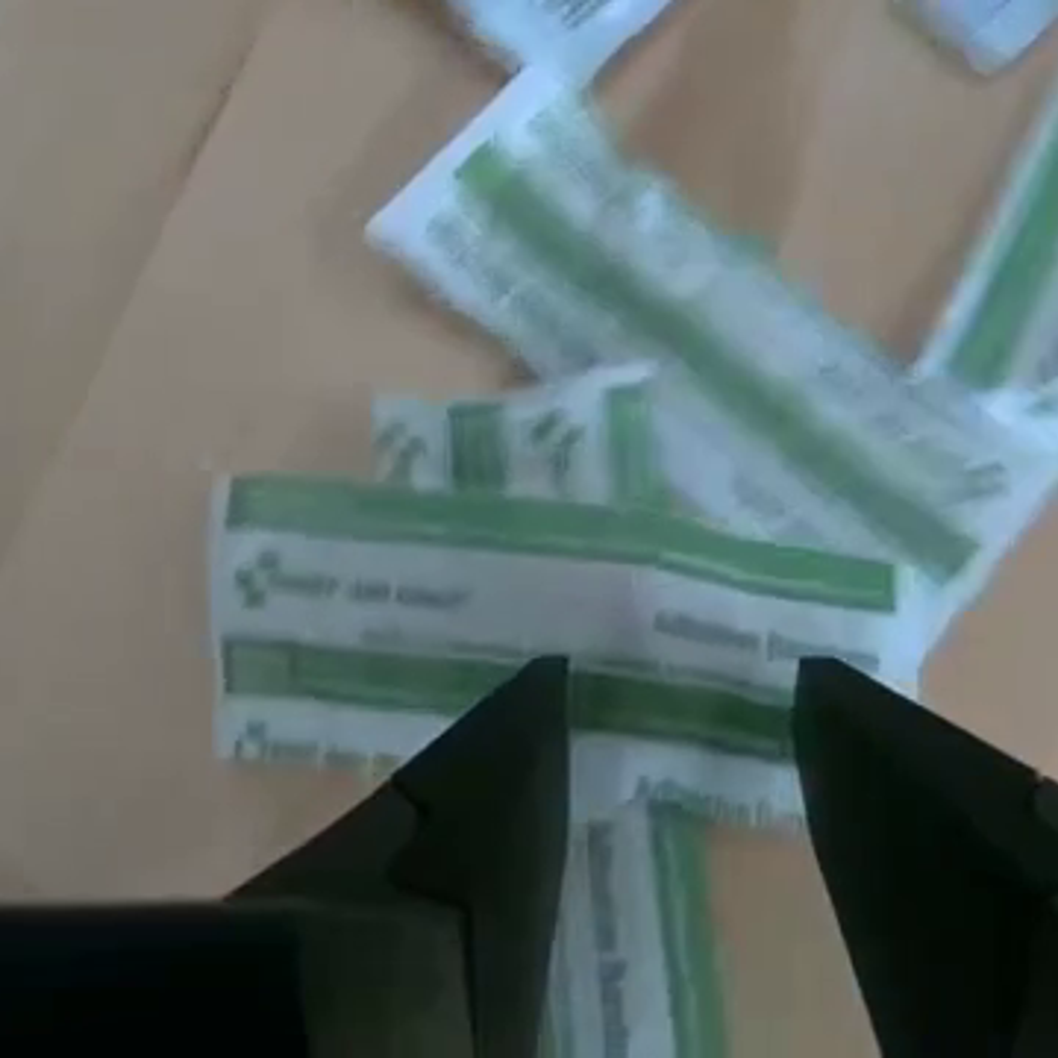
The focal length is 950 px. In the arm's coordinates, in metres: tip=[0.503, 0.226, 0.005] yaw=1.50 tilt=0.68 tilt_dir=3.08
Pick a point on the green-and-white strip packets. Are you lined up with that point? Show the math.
Green-and-white strip packets: at (562, 574)
Spot straight below the gripper: (694, 693)
Error right in the picture ~ -0.016 m
Error up in the picture ~ 0.014 m
Picture right, in the arm's axes = (cos(yaw), sin(yaw)) = (cos(1.50), sin(1.50)) = (0.071, 0.997)
Picture up, in the arm's axes = (-sin(yaw), cos(yaw)) = (-0.997, 0.071)
Move = error right * picture right + error up * picture up = -0.016 * (0.071, 0.997) + 0.014 * (-0.997, 0.071) = (-0.015, -0.015) m
Target = tip + move = (0.503, 0.226) + (-0.015, -0.015) = (0.488, 0.211) m
Distance to move = sqrt((-0.015)**2 + (-0.015)**2) = 0.021 m
Lined up (within 0.02 m)? 0.021 >= 0.02, so no
